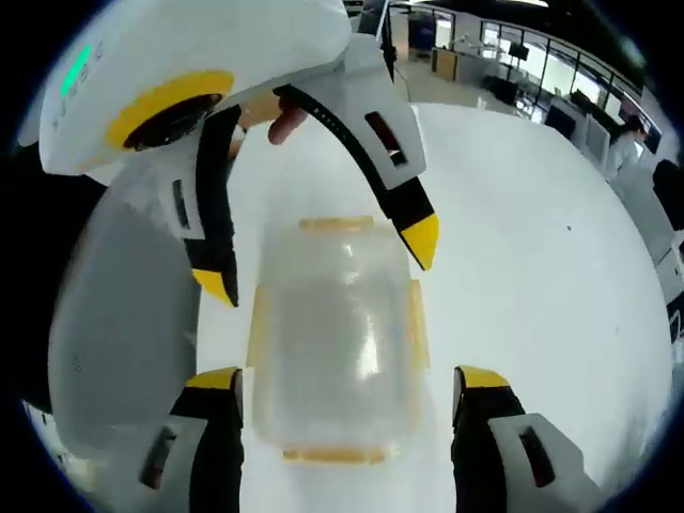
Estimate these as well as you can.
nearer of the spot at pixel column 521, row 193 and the container at pixel column 337, row 337: The container at pixel column 337, row 337.
the spot at pixel column 407, row 336 z-depth: 20.3 centimetres.
the spot at pixel column 425, row 406 distance to camera: 16.6 centimetres.
the spot at pixel column 181, row 201 distance from lens: 8.7 centimetres.
depth at the spot at pixel column 301, row 261: 25.6 centimetres.
depth at the spot at pixel column 435, row 366: 18.5 centimetres.
the spot at pixel column 400, row 103 camera depth: 6.8 centimetres.
